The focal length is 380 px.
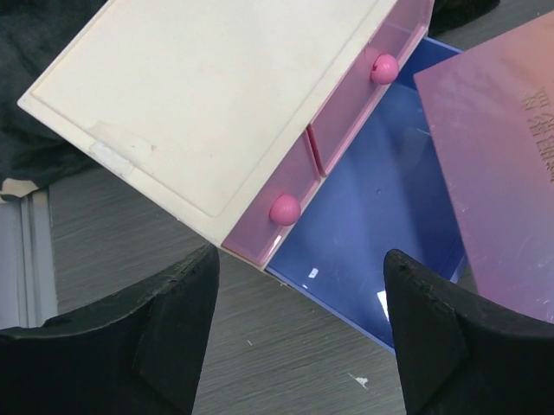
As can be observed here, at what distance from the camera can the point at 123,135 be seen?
21.6cm

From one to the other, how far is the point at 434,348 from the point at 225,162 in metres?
0.14

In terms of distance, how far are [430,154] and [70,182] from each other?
45.5 centimetres

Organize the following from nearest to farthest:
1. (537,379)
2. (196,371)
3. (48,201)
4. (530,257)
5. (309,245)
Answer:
(537,379), (196,371), (530,257), (309,245), (48,201)

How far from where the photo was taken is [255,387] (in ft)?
1.26

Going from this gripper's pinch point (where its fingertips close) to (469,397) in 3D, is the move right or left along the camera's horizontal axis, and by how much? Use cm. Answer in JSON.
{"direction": "right", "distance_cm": 2.8}

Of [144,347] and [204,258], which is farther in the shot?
[204,258]

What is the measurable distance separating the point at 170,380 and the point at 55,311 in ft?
1.48

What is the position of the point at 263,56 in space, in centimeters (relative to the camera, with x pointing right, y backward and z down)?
(-0.7, -21.3, -8.5)

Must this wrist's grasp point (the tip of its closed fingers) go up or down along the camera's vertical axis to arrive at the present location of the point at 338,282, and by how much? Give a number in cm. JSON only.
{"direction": "down", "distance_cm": 4.5}

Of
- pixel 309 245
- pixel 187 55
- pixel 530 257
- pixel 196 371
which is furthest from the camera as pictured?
pixel 309 245

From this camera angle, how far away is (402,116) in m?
0.35

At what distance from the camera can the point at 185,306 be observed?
0.11 m

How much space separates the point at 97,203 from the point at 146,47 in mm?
318

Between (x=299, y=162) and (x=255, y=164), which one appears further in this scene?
(x=299, y=162)

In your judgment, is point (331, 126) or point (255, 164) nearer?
point (255, 164)

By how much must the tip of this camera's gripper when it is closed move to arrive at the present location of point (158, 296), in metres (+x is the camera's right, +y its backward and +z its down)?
(-0.037, 0.056, 0.003)

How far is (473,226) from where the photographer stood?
0.21 meters

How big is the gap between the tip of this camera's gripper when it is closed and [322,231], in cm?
18.5

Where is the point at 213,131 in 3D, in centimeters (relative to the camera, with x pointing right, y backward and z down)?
(-3.4, -20.4, -4.1)

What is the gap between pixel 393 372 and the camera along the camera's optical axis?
35.9 centimetres

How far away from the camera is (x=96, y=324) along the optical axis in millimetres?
71

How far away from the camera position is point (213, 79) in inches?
8.48

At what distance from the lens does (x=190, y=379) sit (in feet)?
0.38

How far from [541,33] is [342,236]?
20.1 centimetres

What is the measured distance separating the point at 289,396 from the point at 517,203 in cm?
28.8

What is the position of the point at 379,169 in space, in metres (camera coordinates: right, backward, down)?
(0.095, -0.338, -0.035)
